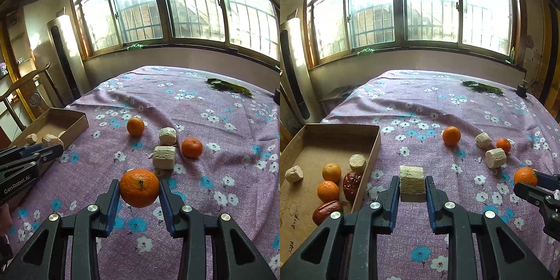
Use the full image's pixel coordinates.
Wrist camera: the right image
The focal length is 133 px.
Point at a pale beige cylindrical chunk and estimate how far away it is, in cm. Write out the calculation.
Position in the image: (411, 182)
Opposite edges: (400, 184), (424, 183)
Apparent size = √((424 - 400)² + (184 - 183)²) = 24 px
Real size ≈ 2.0 cm
Distance from the camera = focal length · real size / apparent size = 133 · 2.0 / 24 = 11.1 cm
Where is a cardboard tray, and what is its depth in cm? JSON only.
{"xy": [370, 159], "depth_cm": 18.9}
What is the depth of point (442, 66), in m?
1.10
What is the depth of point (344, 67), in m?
1.25
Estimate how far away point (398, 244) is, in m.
0.13
